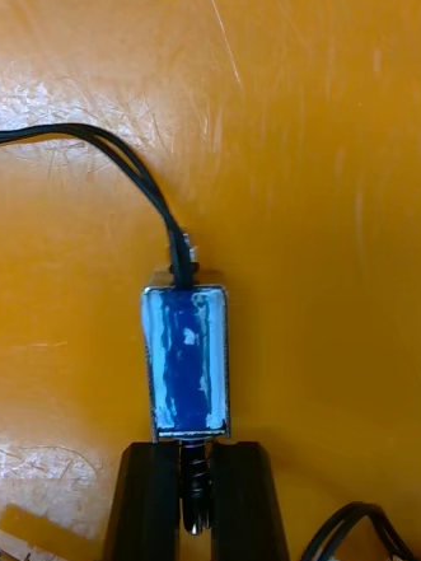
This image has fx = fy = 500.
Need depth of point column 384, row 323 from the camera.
around 0.106 m
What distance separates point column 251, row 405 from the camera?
around 0.111 m
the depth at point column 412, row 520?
around 0.115 m
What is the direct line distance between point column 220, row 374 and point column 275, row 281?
around 0.022 m
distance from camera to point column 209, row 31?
around 0.095 m
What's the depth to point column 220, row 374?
around 0.098 m
